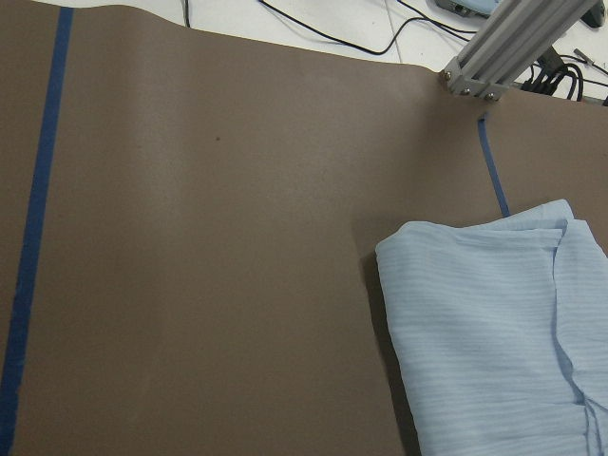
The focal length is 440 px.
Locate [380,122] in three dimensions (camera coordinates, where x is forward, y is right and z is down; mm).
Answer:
(420, 72, -103)

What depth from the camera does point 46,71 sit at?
329mm

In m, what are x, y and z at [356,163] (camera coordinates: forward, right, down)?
(0.390, 0.046, -0.059)

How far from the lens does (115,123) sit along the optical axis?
0.330 meters

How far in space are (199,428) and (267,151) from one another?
212mm

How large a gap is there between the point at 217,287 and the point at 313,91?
20.9 cm

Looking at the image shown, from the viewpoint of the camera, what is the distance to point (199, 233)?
31.6cm

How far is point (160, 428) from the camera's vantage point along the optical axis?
0.259 m

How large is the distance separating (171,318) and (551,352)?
0.308m

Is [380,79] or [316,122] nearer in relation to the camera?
[316,122]

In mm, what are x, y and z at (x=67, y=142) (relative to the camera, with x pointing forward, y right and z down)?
(312, -167, -63)

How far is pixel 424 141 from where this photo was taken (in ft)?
1.408

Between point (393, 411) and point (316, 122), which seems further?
point (316, 122)

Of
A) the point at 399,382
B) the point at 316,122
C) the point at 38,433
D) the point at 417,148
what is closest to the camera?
the point at 38,433

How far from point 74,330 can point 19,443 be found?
0.064m

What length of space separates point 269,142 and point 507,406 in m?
0.277

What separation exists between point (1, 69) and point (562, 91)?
0.723m

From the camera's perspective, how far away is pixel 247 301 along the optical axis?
1.006ft

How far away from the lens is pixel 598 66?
83.3cm

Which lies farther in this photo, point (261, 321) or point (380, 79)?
point (380, 79)

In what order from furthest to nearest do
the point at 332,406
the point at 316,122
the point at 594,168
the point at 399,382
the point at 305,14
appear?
the point at 305,14
the point at 594,168
the point at 316,122
the point at 399,382
the point at 332,406

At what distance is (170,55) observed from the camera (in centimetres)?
37.2

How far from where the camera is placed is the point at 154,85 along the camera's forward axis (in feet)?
1.163
